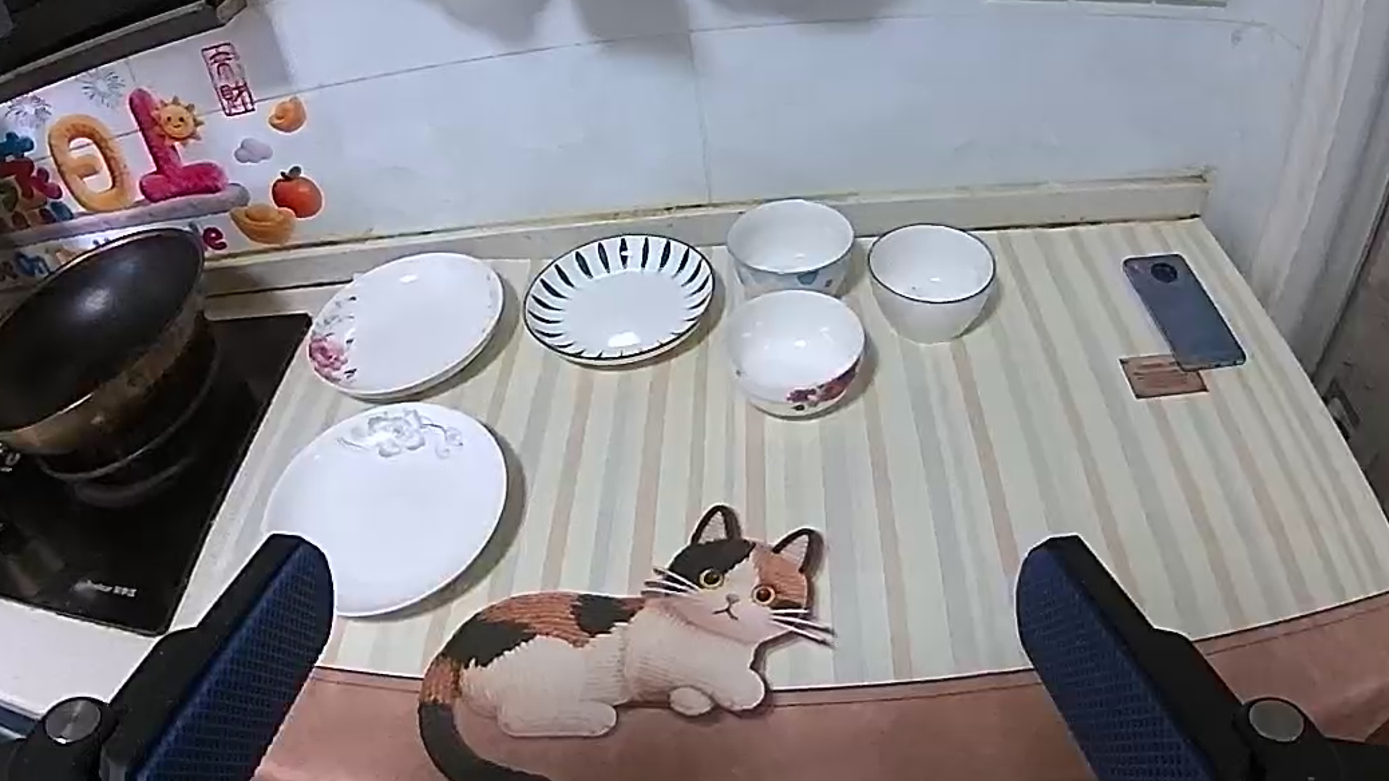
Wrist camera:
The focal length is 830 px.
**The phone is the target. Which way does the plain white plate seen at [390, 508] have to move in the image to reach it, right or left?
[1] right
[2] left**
[1] right

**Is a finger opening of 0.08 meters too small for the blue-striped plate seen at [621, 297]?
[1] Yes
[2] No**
[1] Yes

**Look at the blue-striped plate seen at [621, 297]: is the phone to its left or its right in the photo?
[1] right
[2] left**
[1] right

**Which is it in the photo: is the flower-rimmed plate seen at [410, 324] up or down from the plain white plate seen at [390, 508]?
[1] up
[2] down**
[1] up

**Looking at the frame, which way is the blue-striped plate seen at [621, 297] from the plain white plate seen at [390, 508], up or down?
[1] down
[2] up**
[2] up

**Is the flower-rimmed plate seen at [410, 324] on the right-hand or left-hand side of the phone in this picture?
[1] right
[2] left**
[2] left

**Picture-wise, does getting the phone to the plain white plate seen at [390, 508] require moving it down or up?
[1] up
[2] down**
[2] down

